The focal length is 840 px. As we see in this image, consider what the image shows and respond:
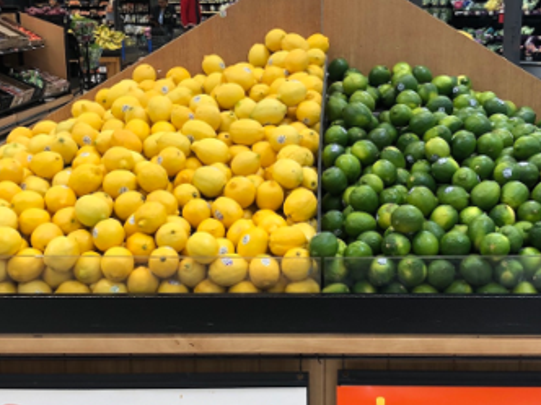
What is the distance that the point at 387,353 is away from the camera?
5.68ft

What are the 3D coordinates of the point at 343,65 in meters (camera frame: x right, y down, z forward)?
(0.26, -0.48, 2.99)

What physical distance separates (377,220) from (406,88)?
80cm

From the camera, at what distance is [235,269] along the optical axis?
5.76 feet

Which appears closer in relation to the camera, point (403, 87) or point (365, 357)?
point (365, 357)

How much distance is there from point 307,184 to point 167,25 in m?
12.2

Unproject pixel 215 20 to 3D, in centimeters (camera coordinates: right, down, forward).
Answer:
(-20, -67, 314)

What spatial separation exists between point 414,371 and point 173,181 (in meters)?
0.82

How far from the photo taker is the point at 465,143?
7.49ft

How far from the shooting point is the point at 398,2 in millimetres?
3083

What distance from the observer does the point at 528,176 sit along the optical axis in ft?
6.96

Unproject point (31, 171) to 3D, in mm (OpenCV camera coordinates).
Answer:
(-623, -80, 2227)

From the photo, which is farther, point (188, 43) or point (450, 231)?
point (188, 43)

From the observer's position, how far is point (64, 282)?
1.81 m

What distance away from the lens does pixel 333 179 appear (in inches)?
87.4

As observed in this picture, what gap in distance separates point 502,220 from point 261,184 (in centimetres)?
59

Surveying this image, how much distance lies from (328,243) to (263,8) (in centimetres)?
155

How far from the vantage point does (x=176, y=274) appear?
178cm

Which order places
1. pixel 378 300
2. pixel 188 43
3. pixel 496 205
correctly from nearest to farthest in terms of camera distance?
pixel 378 300 → pixel 496 205 → pixel 188 43

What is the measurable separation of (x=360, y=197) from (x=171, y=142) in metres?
0.52

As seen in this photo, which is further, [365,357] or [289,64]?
[289,64]

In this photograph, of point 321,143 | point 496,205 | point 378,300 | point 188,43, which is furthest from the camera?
point 188,43

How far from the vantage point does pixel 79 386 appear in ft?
5.80
